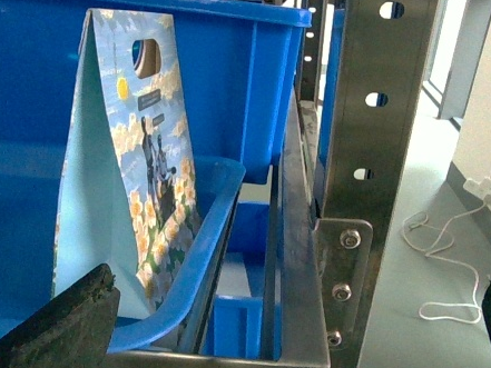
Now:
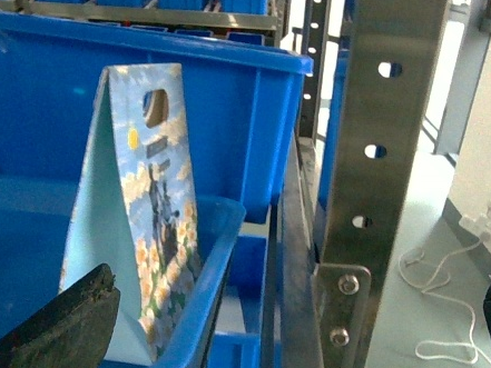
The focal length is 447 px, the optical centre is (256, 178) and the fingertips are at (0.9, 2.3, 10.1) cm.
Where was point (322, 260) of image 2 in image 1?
[323, 215]
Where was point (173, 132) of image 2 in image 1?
[167, 85]
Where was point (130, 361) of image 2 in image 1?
[129, 316]
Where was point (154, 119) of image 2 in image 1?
[146, 71]
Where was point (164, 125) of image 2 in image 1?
[156, 77]
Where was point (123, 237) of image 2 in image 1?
[116, 190]
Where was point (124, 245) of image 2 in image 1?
[117, 198]
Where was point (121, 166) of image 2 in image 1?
[111, 115]
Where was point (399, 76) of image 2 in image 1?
[401, 18]
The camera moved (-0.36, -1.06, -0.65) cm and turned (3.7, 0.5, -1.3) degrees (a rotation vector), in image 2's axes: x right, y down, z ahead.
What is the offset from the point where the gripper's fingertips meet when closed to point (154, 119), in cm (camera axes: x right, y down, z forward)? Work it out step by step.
In image 1: (146, 71)
Lens distortion: small
Without the rotation = (146, 71) rotated by (-3.7, -0.5, 1.3) degrees = (145, 98)
Parallax in y = 98 - 119 = -21 px
Pixels from centre = 98 - 178 = -80 px
Depth = (focal length × move down - pixels from centre × move ahead) / parallax = (447 × (-1.06) - (-80) × (-0.65)) / (-21) = (-473.82 - 52) / (-21) = -525.82 / (-21) = 25.0 cm
Right of the camera = (x - centre x) × depth / focal length = (154 - 256) × 25.0 / 447 = -5.7 cm
Down from the camera = (y - centre y) × depth / focal length = (119 - 178) × 25.0 / 447 = -3.3 cm
From the fingertips = (right, down, depth) - fingertips = (-5.7, -3.3, 25.0) - (0.9, 2.3, 10.1) = (-6.6, -5.6, 14.9) cm
Is that point where the fingertips would close? no
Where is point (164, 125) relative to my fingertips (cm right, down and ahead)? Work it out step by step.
In image 1: (156, 77)
Lens distortion: small
Without the rotation = (156, 77) rotated by (-3.7, -0.5, 1.3) degrees = (155, 105)
Parallax in y = 105 - 125 = -20 px
Pixels from centre = 105 - 178 = -73 px
Depth = (focal length × move down - pixels from centre × move ahead) / parallax = (447 × (-1.06) - (-73) × (-0.65)) / (-20) = (-473.82 - 47.45) / (-20) = -521.27 / (-20) = 26.1 cm
Right of the camera = (x - centre x) × depth / focal length = (164 - 256) × 26.1 / 447 = -5.4 cm
Down from the camera = (y - centre y) × depth / focal length = (125 - 178) × 26.1 / 447 = -3.1 cm
From the fingertips = (right, down, depth) - fingertips = (-5.4, -3.1, 26.1) - (0.9, 2.3, 10.1) = (-6.3, -5.4, 16.0) cm
Is that point where the fingertips would close? no
